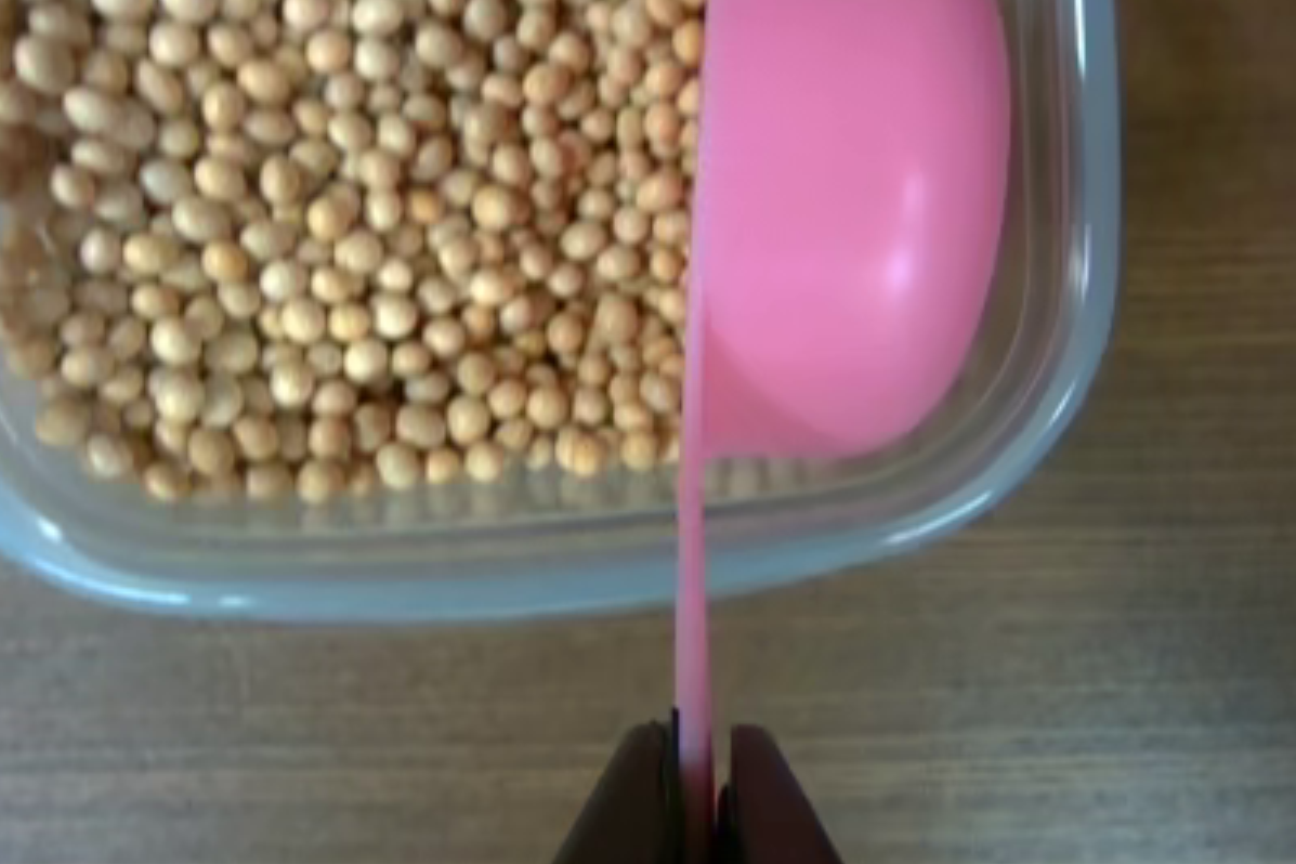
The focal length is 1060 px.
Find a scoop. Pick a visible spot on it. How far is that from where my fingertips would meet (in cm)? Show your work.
Where the fingertips would meet: pixel (698, 778), depth ≈ 9.5 cm
Scoop: pixel (852, 128), depth ≈ 8.7 cm
Forward = object depth − fingertip depth = 8.7 − 9.5 = -0.8 cm
Right of the fingertips ≈ 1.3 cm
Down from the fingertips ≈ -5.7 cm
Total distance = √(forward² + right² + down²) = √((-0.8)² + 1.3² + (-5.7)²) = 5.9 cm
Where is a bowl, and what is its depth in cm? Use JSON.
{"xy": [540, 544], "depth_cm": 14.2}
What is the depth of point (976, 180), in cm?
9.0
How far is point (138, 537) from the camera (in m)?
0.14
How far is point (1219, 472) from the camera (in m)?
0.22
